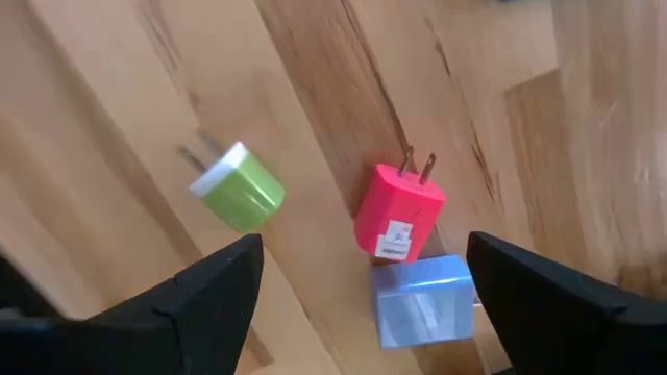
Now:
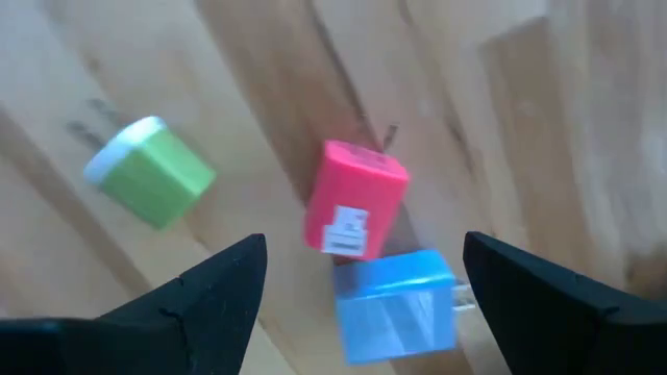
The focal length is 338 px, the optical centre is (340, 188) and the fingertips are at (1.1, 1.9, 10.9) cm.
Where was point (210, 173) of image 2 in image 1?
[283, 190]
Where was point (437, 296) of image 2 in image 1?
[458, 294]
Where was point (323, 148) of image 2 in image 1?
[373, 170]
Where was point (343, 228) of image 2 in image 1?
[394, 238]
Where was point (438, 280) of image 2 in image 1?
[460, 281]
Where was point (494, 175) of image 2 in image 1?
[510, 196]
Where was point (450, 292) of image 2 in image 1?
[470, 291]
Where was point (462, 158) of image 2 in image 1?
[484, 182]
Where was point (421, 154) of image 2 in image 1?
[452, 178]
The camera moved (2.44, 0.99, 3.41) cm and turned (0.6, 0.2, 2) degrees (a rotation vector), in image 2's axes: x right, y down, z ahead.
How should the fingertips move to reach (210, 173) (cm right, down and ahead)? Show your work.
In image 1: (283, 190)
Lens distortion: small
With the camera's turn undone = (283, 190) rotated by (-0.6, -0.2, -2) degrees = (282, 196)
Parallax in x = 282 - 210 = 72 px
Pixels from centre = 282 - 340 = -58 px
Depth = (focal length * move right - pixels from centre * move ahead) / parallax = (338 * 2.44 - (-58) * 3.41) / 72 = (824.72 - (-197.78)) / 72 = 1022.5 / 72 = 14.2 cm
Right of the camera = (x - centre x) * depth / focal length = (210 - 340) * 14.2 / 338 = -5.5 cm
Down from the camera = (y - centre y) * depth / focal length = (173 - 188) * 14.2 / 338 = -0.6 cm
From the fingertips = (right, down, depth) - fingertips = (-5.5, -0.6, 14.2) - (1.1, 1.9, 10.9) = (-6.6, -2.5, 3.3) cm
Is that point where the fingertips would close? no
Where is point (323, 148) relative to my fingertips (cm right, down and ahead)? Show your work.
In image 1: (373, 170)
Lens distortion: small
With the camera's turn undone = (373, 170) rotated by (-0.6, -0.2, -2) degrees = (371, 172)
Parallax in x = 371 - 323 = 48 px
Pixels from centre = 371 - 340 = 31 px
Depth = (focal length * move right - pixels from centre * move ahead) / parallax = (338 * 2.44 - 31 * 3.41) / 48 = (824.72 - 105.71) / 48 = 719.01 / 48 = 15.0 cm
Right of the camera = (x - centre x) * depth / focal length = (323 - 340) * 15.0 / 338 = -0.8 cm
Down from the camera = (y - centre y) * depth / focal length = (148 - 188) * 15.0 / 338 = -1.8 cm
From the fingertips = (right, down, depth) - fingertips = (-0.8, -1.8, 15.0) - (1.1, 1.9, 10.9) = (-1.9, -3.7, 4.1) cm
Is that point where the fingertips would close? no
